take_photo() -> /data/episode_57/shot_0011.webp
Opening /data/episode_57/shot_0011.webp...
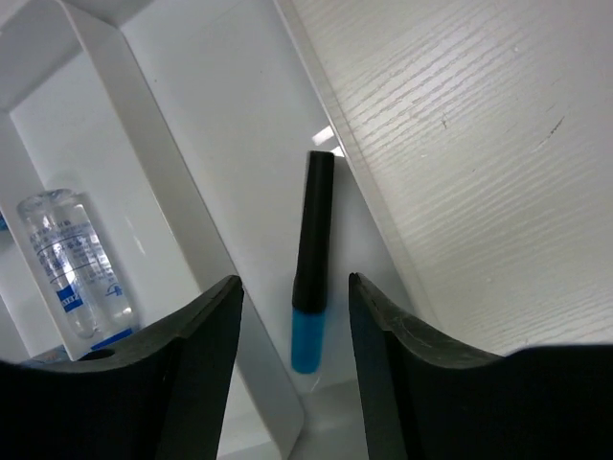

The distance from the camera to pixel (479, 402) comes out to 42 millimeters.
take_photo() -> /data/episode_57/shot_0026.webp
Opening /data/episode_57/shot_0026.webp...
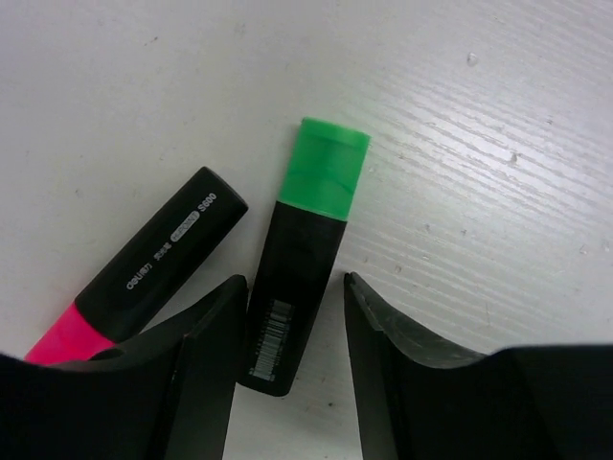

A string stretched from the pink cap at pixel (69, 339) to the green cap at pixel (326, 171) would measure 115 millimeters.
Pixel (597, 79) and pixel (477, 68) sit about 45 millimeters from each other.
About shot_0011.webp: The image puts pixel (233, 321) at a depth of 129 millimeters.
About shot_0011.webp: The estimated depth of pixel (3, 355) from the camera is 258 millimeters.
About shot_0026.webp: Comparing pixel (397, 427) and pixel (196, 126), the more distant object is pixel (196, 126).
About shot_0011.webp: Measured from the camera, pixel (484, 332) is 183 millimeters away.
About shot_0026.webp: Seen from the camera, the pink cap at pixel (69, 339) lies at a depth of 141 millimeters.
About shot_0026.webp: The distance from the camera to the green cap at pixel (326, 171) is 135 millimeters.
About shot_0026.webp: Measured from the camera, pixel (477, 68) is 142 millimeters away.
